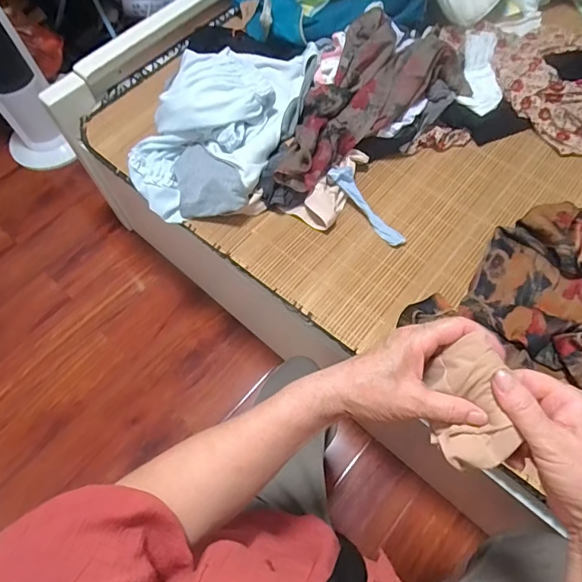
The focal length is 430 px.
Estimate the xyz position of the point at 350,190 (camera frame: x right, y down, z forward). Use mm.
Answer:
(111, -190, 813)

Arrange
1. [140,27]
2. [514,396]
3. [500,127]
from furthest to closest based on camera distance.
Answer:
[140,27], [500,127], [514,396]

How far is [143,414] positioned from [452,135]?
966 mm

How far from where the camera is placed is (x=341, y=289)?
760mm

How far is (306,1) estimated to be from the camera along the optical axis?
1045mm

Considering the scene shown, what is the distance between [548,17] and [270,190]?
86.7 cm

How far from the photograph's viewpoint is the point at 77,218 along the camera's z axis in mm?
1371

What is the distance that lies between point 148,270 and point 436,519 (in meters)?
0.982

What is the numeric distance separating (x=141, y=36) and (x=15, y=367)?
898mm

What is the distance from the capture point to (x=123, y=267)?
1.285 meters

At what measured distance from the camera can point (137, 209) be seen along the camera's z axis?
1.266 meters

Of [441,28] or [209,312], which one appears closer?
[441,28]

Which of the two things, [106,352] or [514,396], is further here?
[106,352]

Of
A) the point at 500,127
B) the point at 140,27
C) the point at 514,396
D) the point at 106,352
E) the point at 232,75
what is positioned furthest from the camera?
the point at 106,352

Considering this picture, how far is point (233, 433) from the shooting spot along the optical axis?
1.145 feet

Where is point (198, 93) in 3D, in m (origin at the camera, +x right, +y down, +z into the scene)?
(-0.168, -0.359, 0.785)

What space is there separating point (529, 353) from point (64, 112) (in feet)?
3.375

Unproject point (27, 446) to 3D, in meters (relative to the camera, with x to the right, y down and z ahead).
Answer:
(-0.650, 0.385, 1.066)

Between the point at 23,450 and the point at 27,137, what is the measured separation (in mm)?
958

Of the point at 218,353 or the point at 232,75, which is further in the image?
the point at 218,353

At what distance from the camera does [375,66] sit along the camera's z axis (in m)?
0.861

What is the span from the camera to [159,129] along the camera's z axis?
85.9 centimetres

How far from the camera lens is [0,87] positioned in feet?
4.239
